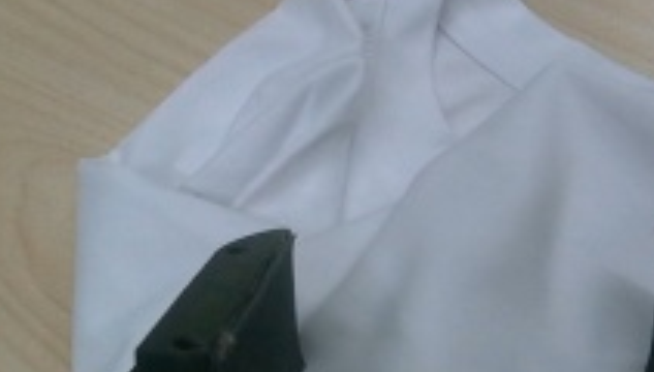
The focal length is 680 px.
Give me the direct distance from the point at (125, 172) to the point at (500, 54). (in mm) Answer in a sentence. I'd say 97 mm.
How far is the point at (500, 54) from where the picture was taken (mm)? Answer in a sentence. It's 173 mm away.
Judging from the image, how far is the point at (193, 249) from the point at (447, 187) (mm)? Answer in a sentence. I get 55 mm.
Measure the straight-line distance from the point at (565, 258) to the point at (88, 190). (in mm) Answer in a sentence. I get 106 mm.
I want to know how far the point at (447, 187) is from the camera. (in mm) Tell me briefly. Around 134 mm.
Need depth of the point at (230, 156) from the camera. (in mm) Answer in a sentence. It's 160 mm away.
